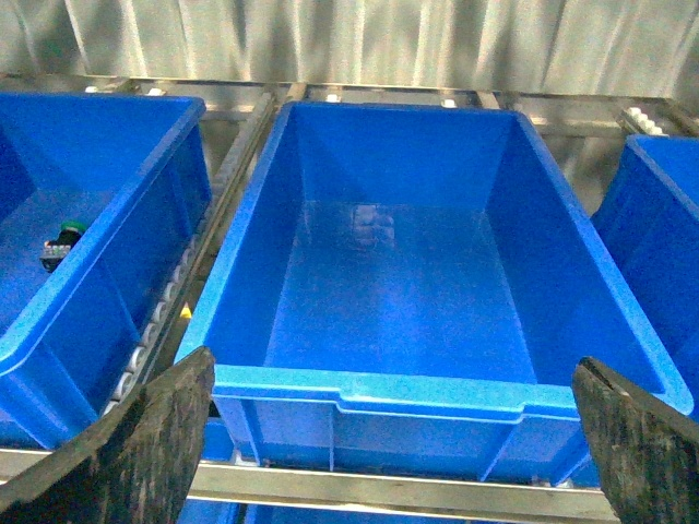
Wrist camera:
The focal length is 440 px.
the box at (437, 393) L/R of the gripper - right
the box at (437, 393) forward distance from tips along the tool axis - 13.1 cm
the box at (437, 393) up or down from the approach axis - down
